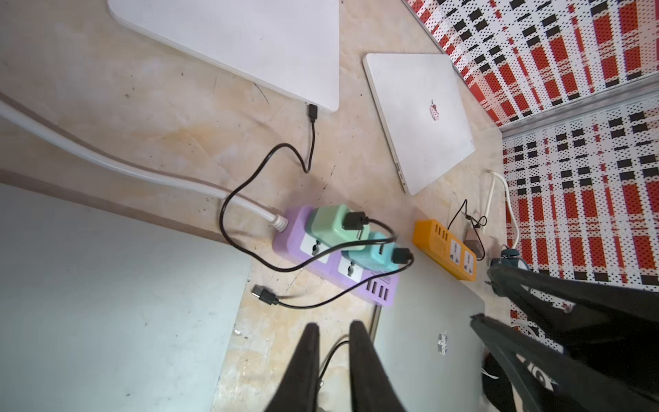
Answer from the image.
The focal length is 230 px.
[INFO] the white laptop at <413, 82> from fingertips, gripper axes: right: 14 cm, up: 8 cm, forward: 39 cm
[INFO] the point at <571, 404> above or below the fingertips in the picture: below
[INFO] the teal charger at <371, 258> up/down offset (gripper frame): down: 5 cm
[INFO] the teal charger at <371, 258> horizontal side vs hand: right
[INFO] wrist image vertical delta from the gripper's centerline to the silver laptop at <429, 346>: down: 24 cm
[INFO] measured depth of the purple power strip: 21 cm
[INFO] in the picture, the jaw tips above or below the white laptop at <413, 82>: below
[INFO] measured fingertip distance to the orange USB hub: 30 cm
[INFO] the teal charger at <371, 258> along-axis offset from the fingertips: 10 cm
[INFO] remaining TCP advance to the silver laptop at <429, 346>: 15 cm
